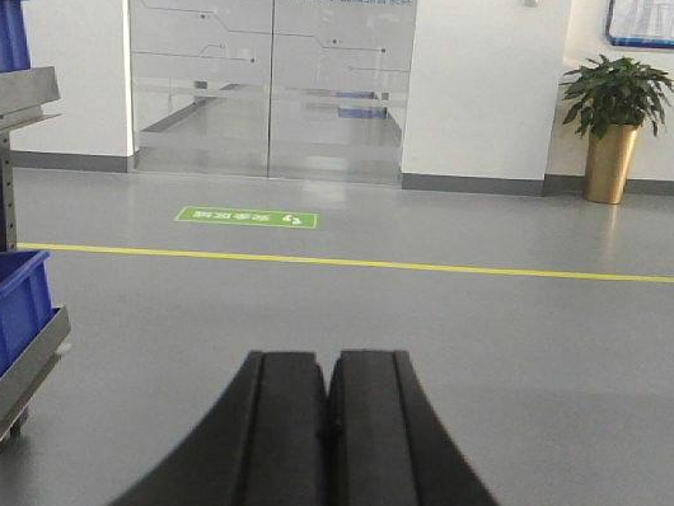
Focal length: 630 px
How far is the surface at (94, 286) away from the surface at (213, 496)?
My estimate is 2.46m.
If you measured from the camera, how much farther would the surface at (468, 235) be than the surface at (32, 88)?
Depth difference is 2.08m.
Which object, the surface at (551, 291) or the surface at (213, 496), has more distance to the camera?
It's the surface at (551, 291).
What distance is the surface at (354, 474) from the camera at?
0.09m from the camera.
